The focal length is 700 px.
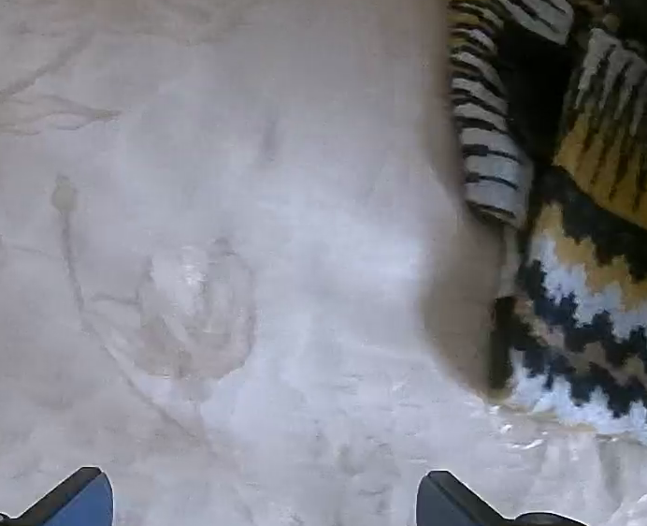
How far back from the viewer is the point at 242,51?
25.6 cm

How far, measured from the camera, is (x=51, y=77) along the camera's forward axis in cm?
22.9

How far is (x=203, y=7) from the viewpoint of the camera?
26.0 centimetres

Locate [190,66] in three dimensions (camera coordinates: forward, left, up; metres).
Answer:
(0.247, 0.048, 0.072)

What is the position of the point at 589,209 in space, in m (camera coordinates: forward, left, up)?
(0.257, -0.103, 0.022)

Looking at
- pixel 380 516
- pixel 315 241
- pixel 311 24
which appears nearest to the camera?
pixel 380 516

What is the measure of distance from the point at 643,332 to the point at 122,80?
0.695ft

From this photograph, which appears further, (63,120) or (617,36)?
(617,36)

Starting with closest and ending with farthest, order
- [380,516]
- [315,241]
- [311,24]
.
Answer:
[380,516] → [315,241] → [311,24]

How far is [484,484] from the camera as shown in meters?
0.212

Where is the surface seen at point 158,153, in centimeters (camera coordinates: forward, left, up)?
(22.9, 5.5, 3.7)

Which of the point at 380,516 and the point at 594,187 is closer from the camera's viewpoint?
the point at 380,516

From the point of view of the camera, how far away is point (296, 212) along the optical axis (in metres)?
0.234

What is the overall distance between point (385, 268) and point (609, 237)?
92 millimetres

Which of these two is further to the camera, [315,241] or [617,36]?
[617,36]

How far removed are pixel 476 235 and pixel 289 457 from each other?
0.353 ft

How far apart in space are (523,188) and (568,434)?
0.091 m

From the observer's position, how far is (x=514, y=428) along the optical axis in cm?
22.2

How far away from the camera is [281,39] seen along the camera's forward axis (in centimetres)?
26.4

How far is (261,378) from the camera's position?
207mm

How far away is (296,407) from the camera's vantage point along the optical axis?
20.7 cm

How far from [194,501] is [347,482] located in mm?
46

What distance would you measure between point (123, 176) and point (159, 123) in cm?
2.5
